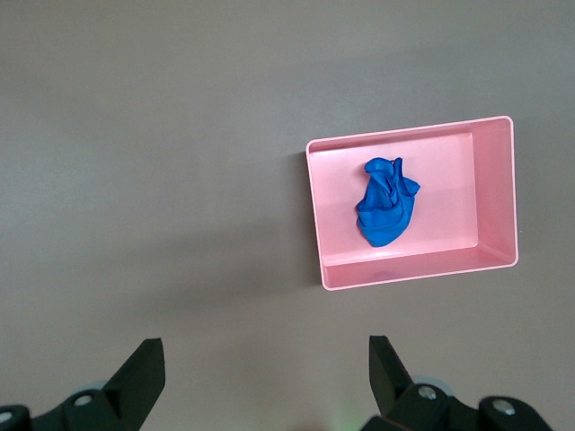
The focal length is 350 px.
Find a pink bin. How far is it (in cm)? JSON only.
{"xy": [462, 231], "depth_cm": 65.3}
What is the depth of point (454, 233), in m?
0.653
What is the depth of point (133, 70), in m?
0.602
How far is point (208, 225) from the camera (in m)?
0.645
